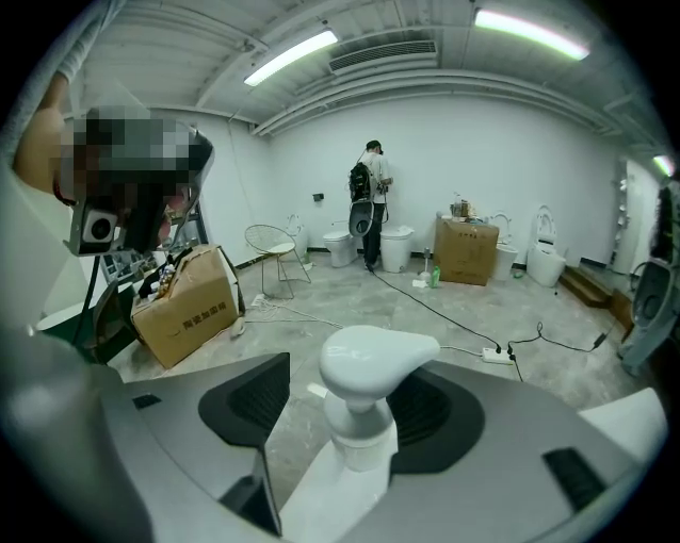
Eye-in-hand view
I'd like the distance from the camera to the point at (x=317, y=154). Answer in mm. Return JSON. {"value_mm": 2373}
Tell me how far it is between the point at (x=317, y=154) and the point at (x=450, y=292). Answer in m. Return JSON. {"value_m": 2.80}
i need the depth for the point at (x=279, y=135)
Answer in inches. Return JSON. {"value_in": 97}
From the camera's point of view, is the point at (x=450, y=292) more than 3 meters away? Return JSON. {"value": false}
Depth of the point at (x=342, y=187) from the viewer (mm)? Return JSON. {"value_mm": 2437}
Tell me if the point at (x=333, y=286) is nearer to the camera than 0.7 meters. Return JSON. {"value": false}
